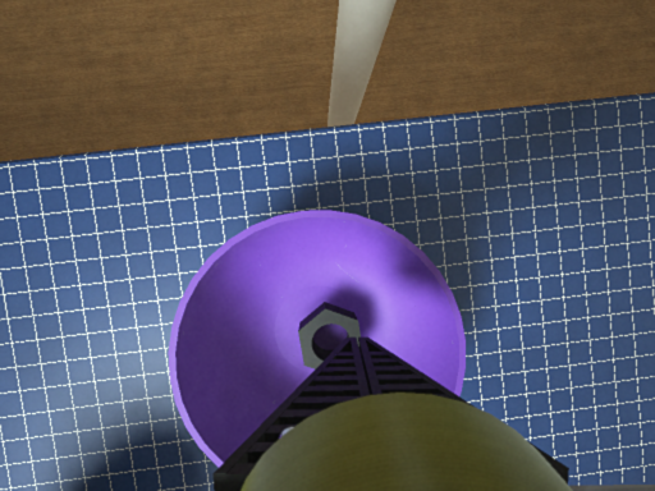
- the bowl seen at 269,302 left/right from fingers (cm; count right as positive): -5
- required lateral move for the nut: left
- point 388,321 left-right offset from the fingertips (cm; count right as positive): 2
